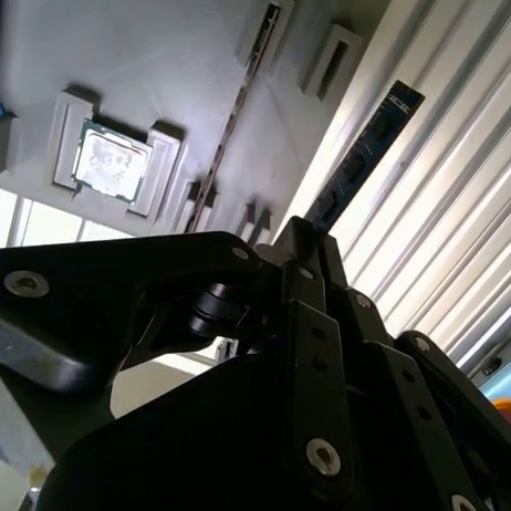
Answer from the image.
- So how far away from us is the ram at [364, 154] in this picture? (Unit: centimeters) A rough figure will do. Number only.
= 14
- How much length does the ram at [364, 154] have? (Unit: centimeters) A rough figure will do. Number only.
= 5
